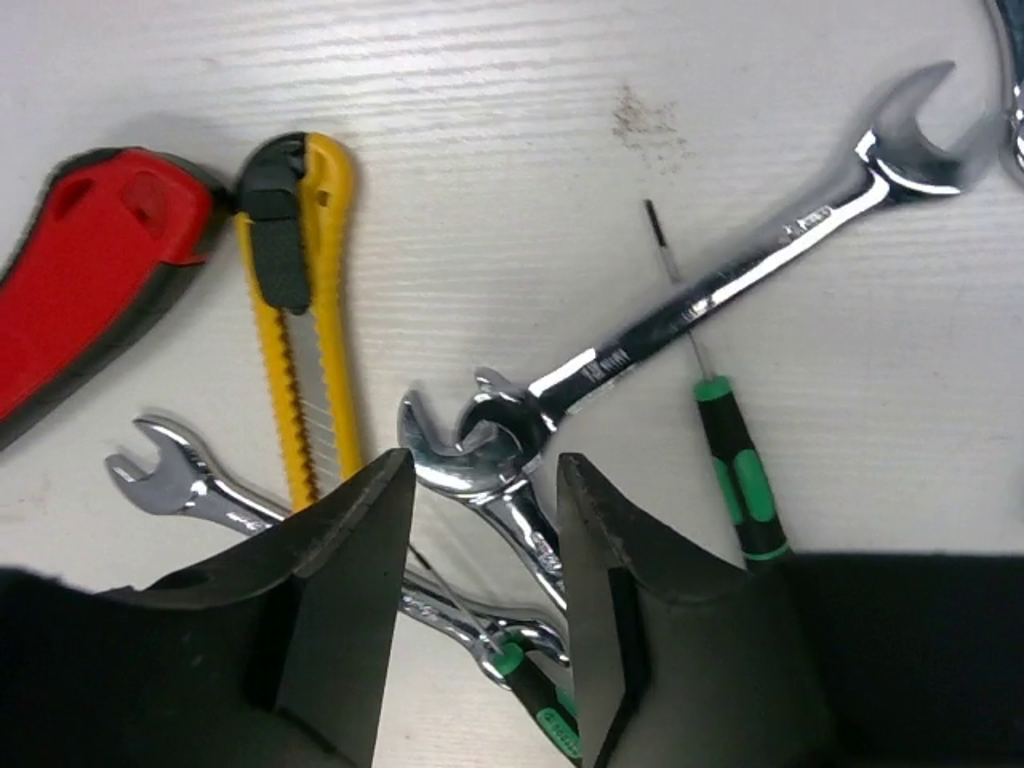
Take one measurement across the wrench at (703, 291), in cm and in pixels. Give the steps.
Real span ≈ 13.6 cm
Opposite edges: (471, 451), (927, 139)
Span in pixels = sqrt((927 - 471)^2 + (451 - 139)^2) = 553 px
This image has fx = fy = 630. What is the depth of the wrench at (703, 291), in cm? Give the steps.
Distance from the camera = focal length * real span / span in pixels = 630 * 13.6 / 553 = 15.5 cm
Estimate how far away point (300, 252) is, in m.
0.158
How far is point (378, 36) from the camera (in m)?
0.152
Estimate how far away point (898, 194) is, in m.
0.147
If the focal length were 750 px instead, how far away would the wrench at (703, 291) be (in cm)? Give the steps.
Distance from the camera = focal length * real span / span in pixels = 750 * 13.6 / 553 = 18.4 cm
